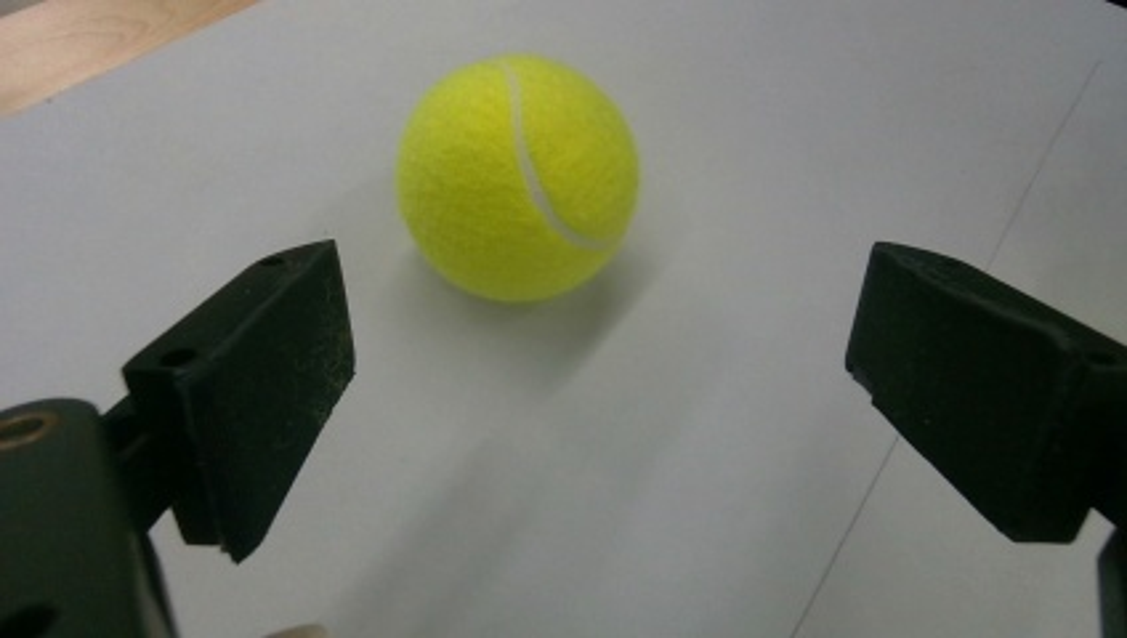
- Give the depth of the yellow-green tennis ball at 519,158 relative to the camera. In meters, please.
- It's 0.129 m away.
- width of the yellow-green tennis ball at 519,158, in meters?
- Looks like 0.060 m.
